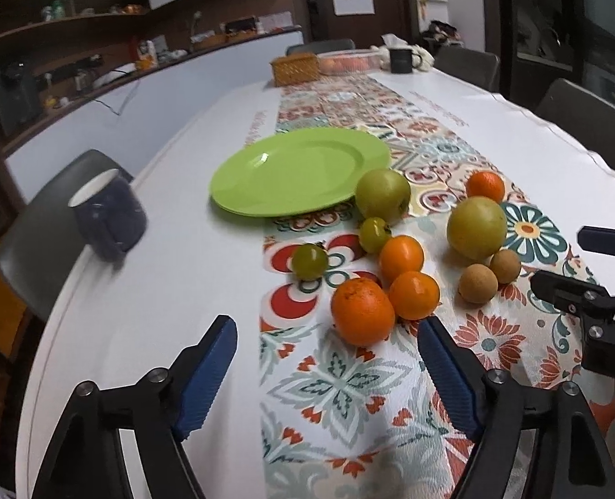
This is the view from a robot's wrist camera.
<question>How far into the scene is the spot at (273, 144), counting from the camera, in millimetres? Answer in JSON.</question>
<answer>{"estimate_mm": 387}</answer>
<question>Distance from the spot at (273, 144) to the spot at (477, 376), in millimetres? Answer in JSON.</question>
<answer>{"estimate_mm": 385}</answer>
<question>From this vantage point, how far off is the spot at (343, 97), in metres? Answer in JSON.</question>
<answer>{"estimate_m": 0.597}</answer>
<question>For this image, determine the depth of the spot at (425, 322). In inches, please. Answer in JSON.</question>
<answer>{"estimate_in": 4.1}</answer>
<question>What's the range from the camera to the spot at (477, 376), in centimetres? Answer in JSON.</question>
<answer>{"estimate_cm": 6.9}</answer>
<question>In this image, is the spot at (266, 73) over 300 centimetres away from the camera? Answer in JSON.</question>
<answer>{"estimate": false}</answer>
